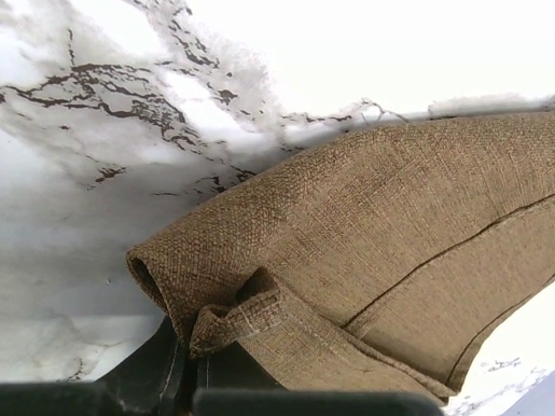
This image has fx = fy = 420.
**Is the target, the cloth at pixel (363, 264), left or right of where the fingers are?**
Going by the photo, right.

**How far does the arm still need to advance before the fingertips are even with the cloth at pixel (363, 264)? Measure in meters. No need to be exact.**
Approx. 0.03 m.

